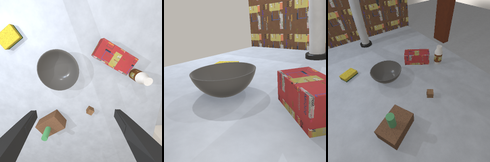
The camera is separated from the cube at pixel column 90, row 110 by 0.486 metres.
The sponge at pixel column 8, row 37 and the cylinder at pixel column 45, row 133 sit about 0.435 metres from each other.
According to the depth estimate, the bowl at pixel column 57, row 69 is 0.438 metres from the camera.
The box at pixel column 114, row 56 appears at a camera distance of 0.356 metres.
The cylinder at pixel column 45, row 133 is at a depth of 0.445 metres.
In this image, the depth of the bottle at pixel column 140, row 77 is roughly 0.363 metres.
